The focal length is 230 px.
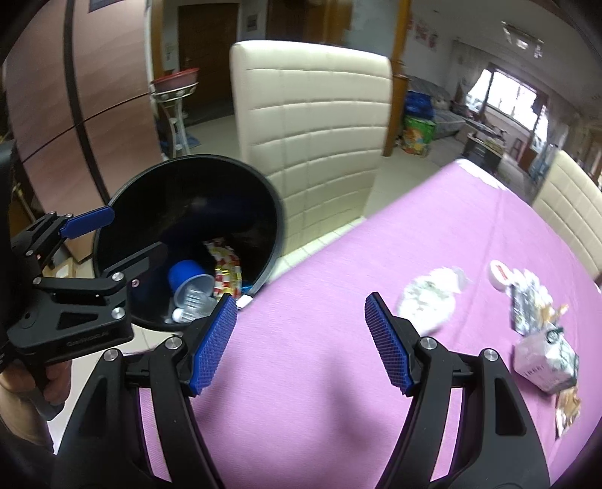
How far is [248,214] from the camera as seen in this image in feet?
1.029

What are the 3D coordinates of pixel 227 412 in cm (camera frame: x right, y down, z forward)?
(-4.8, 11.3, 11.9)

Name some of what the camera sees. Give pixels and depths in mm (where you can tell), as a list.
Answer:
- round white lid (500,273)
- purple desk (301,414): 123 mm
- small white carton (544,361)
- crumpled white wad (429,297): 166 mm
- dark printed packet (527,305)
- tan wrapper (568,406)

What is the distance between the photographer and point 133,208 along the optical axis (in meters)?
0.241

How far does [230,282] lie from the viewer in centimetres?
40.5

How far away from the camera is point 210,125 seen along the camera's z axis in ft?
8.577

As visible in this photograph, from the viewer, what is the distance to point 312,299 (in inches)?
7.33

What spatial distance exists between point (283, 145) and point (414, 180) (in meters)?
1.915

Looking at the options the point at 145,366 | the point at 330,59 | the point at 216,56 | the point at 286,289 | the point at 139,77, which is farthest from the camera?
the point at 216,56

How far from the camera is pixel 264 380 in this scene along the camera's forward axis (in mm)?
138

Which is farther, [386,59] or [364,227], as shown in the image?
[386,59]

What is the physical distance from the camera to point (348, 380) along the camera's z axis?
5.54 inches

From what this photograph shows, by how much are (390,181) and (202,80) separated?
129.71 inches

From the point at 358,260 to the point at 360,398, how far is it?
127 mm

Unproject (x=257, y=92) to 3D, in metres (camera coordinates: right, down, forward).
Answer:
(-0.066, -0.229, 0.300)

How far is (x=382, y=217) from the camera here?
26.9 cm

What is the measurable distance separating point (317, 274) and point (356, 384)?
3.98 inches
